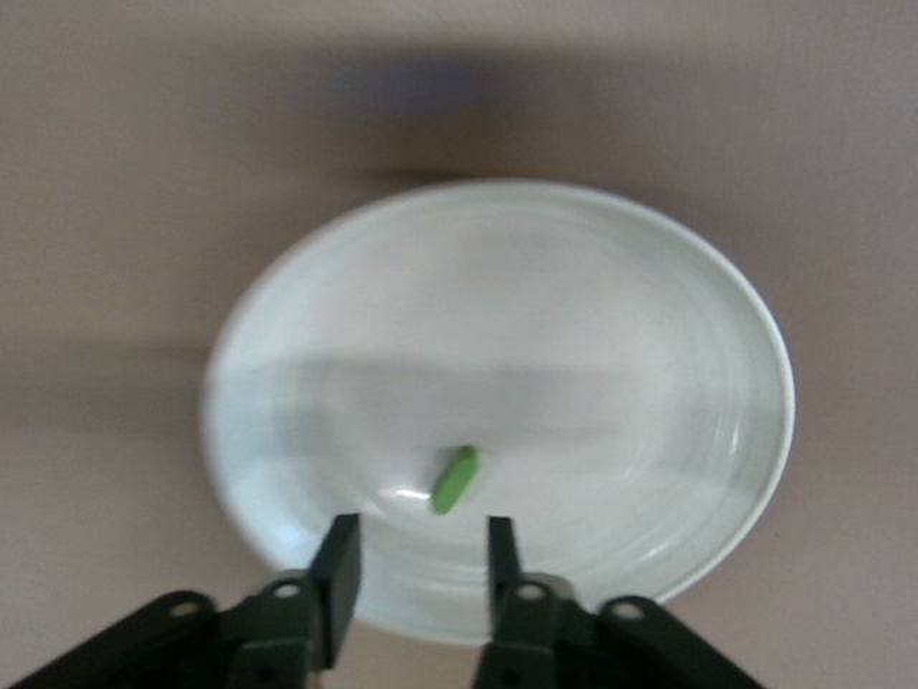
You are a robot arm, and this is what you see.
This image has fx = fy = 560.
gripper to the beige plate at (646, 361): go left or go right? right
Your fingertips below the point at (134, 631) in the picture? no
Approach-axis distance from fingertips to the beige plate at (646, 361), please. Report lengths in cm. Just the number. 3.4
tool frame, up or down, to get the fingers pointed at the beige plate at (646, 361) up
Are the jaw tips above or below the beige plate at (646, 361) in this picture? below
